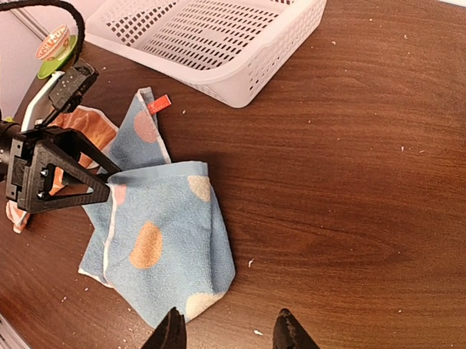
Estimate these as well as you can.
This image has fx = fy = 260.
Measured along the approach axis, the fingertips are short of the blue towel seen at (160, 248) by 12.7 centimeters.
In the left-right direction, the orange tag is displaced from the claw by 8.5 centimeters to the left.
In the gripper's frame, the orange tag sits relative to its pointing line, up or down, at 5.1 centimeters up.
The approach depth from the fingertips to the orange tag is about 28.6 centimeters.
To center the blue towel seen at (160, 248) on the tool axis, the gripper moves 6.2 centimeters to the left and 6.4 centimeters down.
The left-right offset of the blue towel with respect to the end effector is 6.2 centimeters to the left.
